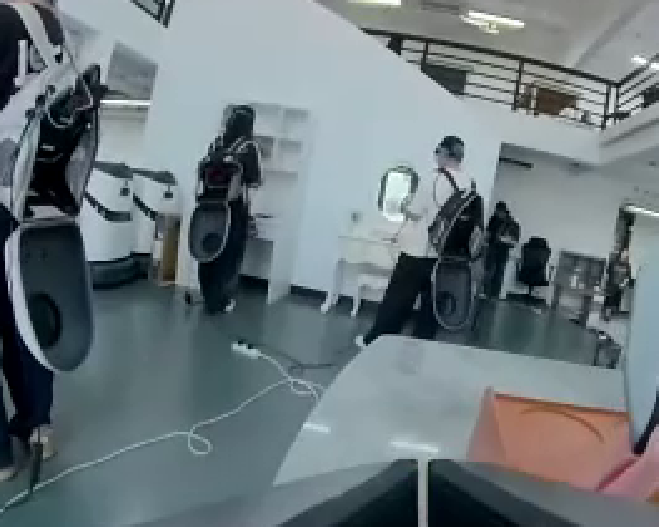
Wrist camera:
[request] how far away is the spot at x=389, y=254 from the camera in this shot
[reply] about 3.46 metres
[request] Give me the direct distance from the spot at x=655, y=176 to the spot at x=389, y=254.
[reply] about 4.66 metres
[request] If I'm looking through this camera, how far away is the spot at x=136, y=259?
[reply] about 3.59 metres
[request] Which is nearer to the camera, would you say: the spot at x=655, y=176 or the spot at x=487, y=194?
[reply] the spot at x=487, y=194
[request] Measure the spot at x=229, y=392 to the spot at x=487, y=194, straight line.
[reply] about 2.95 metres
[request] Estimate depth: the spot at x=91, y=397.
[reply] about 1.60 metres
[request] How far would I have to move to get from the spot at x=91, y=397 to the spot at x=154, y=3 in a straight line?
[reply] about 4.65 metres
